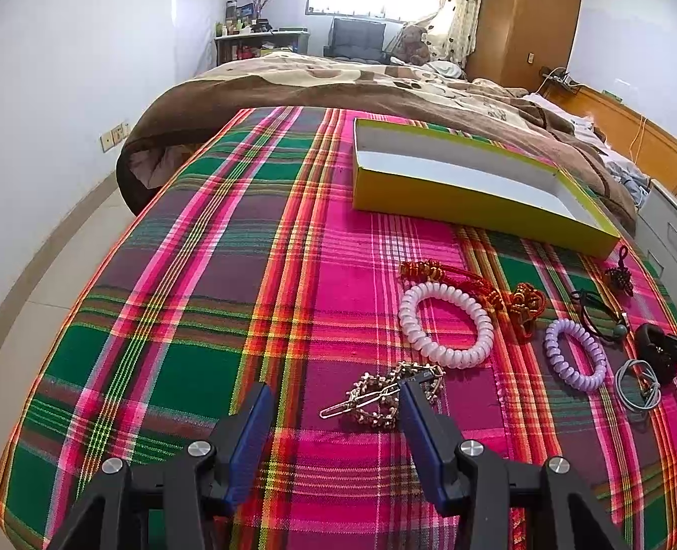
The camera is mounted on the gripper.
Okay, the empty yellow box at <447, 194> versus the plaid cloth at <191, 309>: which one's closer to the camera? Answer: The plaid cloth is closest.
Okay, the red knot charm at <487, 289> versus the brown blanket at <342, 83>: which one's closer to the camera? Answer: The red knot charm is closest.
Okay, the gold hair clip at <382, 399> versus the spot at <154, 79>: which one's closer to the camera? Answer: The gold hair clip at <382, 399> is closest.
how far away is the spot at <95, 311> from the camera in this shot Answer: About 13.6 cm from the camera.
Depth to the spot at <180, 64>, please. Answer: About 154.2 cm from the camera.
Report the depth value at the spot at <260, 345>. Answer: That's 13.8 cm.
